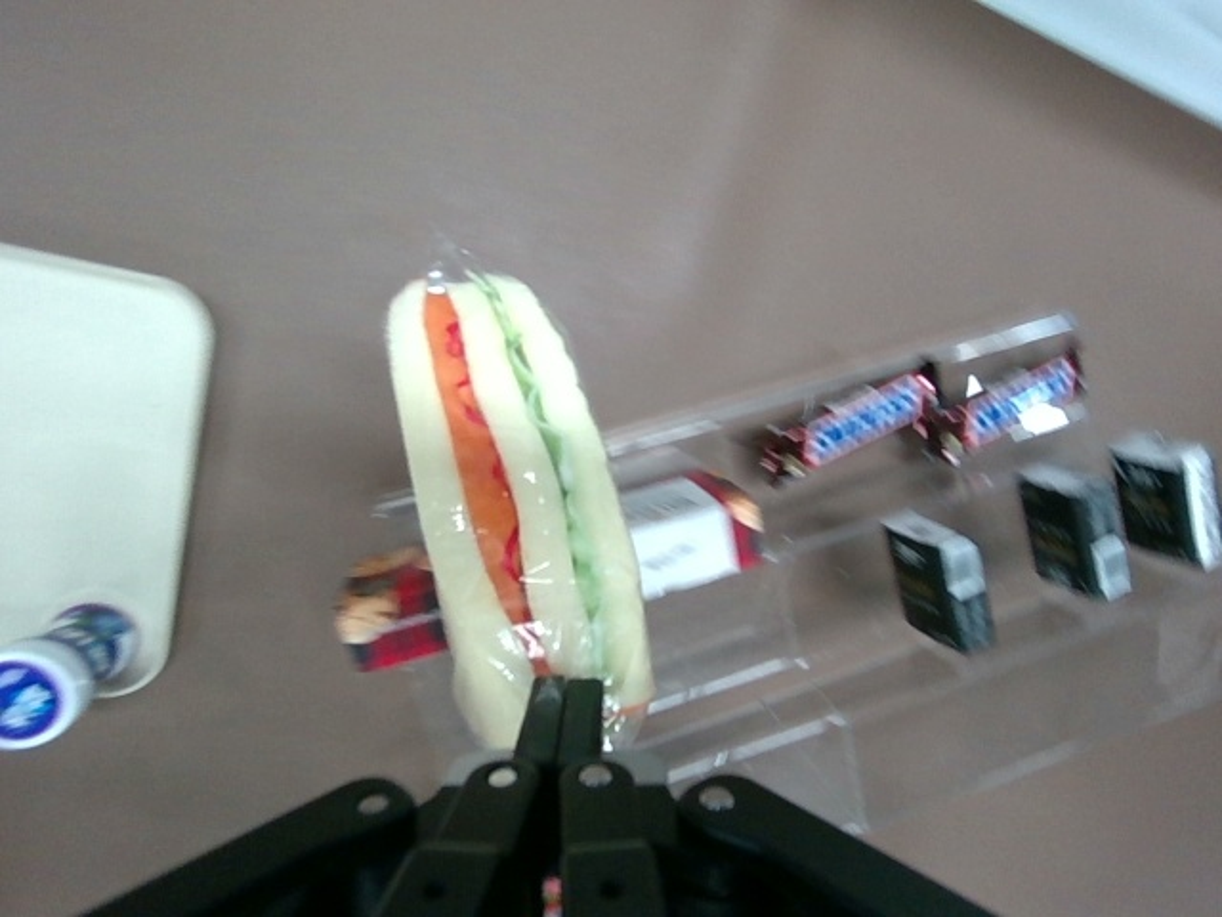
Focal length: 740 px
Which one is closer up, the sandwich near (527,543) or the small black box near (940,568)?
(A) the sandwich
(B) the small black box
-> A
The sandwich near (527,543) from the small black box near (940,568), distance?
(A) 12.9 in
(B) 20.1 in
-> A
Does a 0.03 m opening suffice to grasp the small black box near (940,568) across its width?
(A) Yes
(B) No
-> B
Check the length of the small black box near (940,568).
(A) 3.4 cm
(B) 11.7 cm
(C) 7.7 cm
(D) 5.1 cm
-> C
